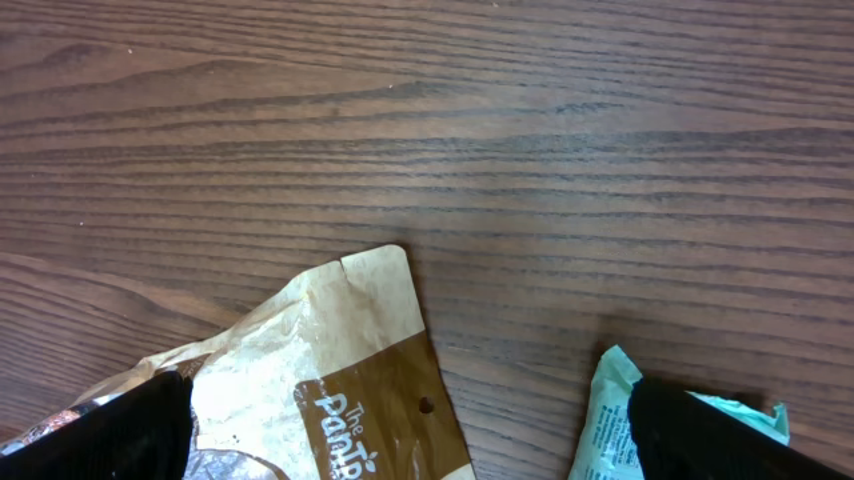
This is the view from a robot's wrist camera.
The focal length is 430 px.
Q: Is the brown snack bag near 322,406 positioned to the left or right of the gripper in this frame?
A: Left.
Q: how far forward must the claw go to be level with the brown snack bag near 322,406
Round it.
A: About 6 centimeters.
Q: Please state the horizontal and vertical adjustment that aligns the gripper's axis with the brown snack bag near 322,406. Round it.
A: Left: 4 centimeters and down: 7 centimeters.
